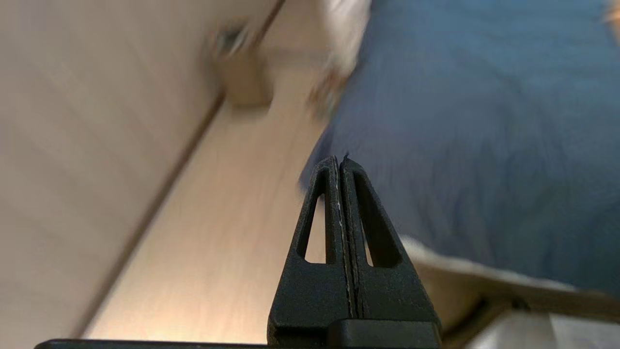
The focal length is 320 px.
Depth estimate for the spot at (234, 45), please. ~100.4 cm.
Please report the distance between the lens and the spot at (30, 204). ~72.5 cm.
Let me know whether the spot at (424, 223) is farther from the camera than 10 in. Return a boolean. True
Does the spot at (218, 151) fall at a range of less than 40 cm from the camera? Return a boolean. False
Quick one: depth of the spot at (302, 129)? ~110.9 cm.
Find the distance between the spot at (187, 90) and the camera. ~104.8 cm.
